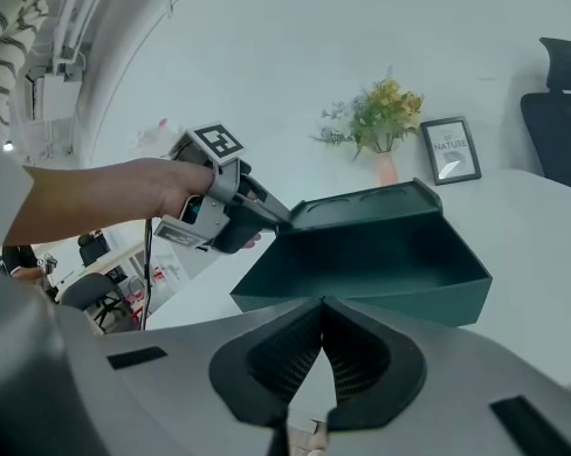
Relative to the camera, the surface at x=439, y=194 sits at a depth of 375 mm.
Straight-line distance, the surface at x=174, y=182 to the surface at x=279, y=92: 573 mm.
Comparing the surface at x=174, y=182 and the surface at x=238, y=267, the more distant object is the surface at x=238, y=267.
The surface at x=261, y=92 lies at roughly 572 mm from the camera.
The distance from the camera to the surface at x=279, y=92 is 545 mm.
The surface at x=387, y=244 is at a depth of 211 mm.
The estimated depth of the surface at x=225, y=102 from the camera is 655 mm.
